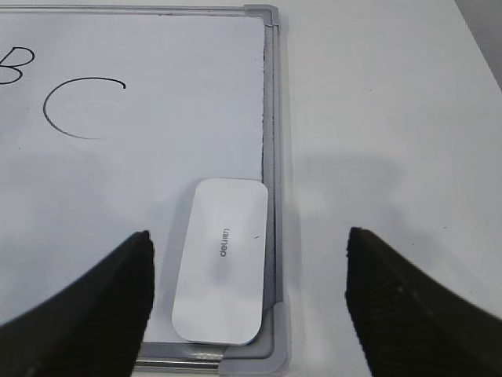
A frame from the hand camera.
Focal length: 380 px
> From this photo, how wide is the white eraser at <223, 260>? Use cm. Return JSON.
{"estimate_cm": 6.1}
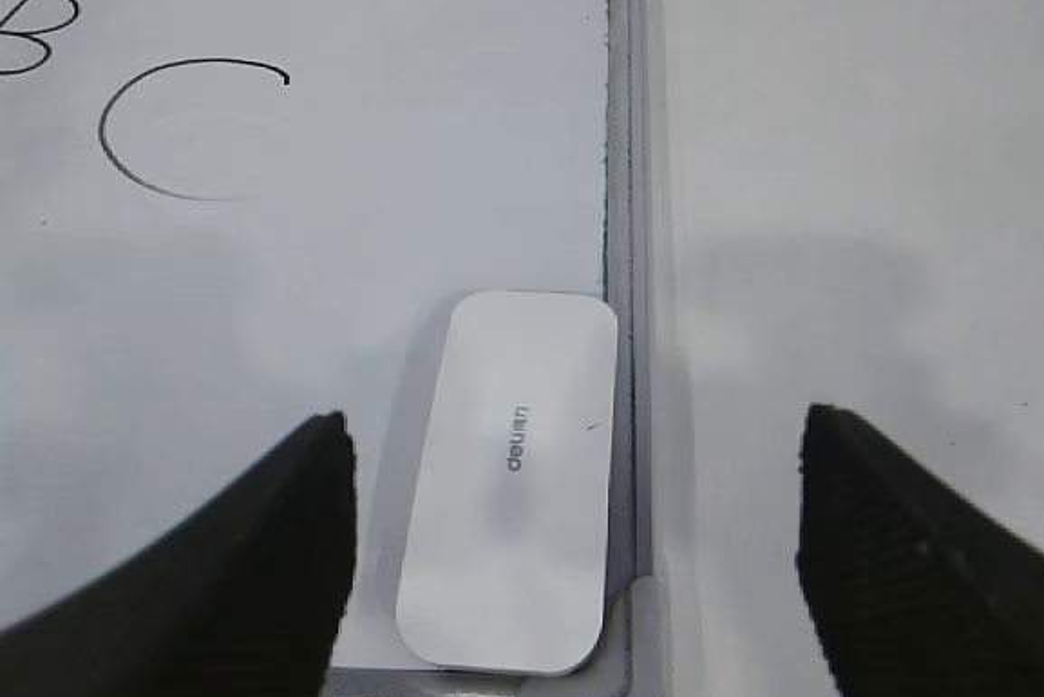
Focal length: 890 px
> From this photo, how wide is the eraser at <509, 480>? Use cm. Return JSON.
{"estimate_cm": 6.0}
